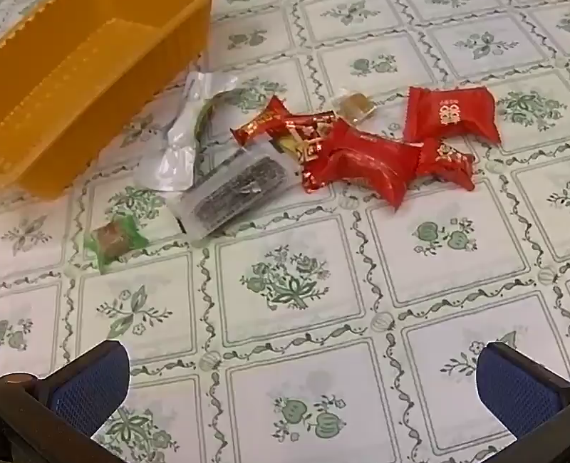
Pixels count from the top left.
Pixel (3,419) lies at roughly 7.5 cm from the camera.
The distance between the lens and pixel (427,125) is 35.5 cm.
The distance between the camera and pixel (261,8) comes out to 50.4 cm.
Pixel (343,55) is at a depth of 43.7 cm.
Pixel (427,125) and pixel (83,246) are 26.3 cm apart.
Of pixel (380,337) and pixel (83,246), the one nearer the lens is pixel (380,337).
From pixel (261,8) to pixel (191,199) it is 25.6 cm.
From the lens, pixel (191,199) is about 35.1 cm away.
